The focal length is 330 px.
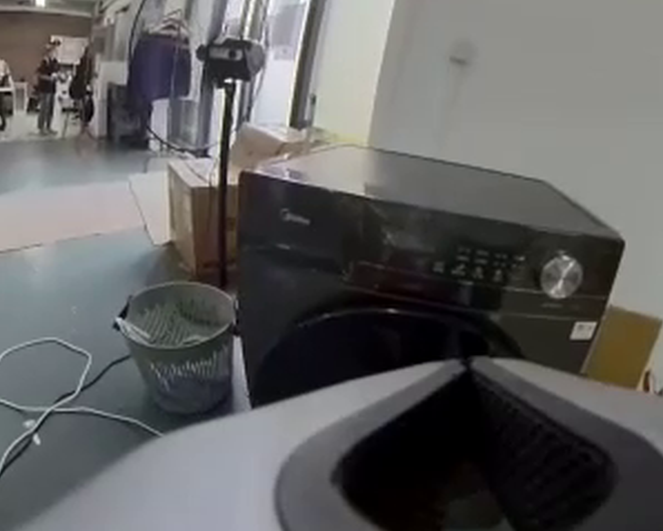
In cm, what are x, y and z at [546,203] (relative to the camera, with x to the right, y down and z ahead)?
(37.2, -10.2, 49.9)

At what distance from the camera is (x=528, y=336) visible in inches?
17.50

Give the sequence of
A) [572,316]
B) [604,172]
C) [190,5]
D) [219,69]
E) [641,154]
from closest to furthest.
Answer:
[572,316], [641,154], [604,172], [219,69], [190,5]

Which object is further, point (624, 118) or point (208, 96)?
point (208, 96)

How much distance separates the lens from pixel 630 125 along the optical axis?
667 millimetres

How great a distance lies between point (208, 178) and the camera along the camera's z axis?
1645 mm

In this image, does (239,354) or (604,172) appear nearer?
(604,172)

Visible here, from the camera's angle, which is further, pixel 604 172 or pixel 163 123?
pixel 163 123

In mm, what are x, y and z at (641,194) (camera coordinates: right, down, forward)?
(918, -185, 704)

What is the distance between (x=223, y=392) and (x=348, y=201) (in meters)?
0.956

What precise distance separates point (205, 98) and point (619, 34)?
3515 millimetres

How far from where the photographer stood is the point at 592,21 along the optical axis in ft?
2.102

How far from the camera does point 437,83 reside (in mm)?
1120

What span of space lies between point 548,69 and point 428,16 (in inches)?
21.84

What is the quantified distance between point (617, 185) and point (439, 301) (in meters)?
0.824

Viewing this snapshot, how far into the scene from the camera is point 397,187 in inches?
19.36

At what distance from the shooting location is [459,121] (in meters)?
1.100

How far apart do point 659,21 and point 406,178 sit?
96.9 centimetres

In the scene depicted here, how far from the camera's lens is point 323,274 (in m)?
0.504

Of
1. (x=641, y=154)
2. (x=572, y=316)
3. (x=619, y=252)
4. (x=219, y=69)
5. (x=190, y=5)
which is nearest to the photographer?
(x=619, y=252)

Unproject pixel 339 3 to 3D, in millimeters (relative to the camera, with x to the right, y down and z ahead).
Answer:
(-66, -1582, 1729)

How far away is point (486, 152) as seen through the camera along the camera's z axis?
105.9 cm

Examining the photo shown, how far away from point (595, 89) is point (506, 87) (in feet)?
1.029
